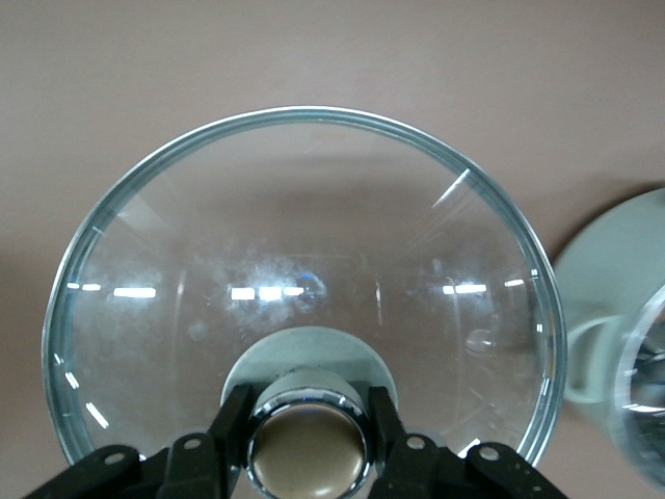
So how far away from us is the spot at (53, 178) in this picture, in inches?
Approximately 14.8 in.

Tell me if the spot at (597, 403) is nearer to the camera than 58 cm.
Yep

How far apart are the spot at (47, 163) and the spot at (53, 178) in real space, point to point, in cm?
It comes to 1.4 cm.

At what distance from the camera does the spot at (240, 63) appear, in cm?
It's roughly 34.7 cm from the lens.

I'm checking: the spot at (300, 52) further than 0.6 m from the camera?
Nope

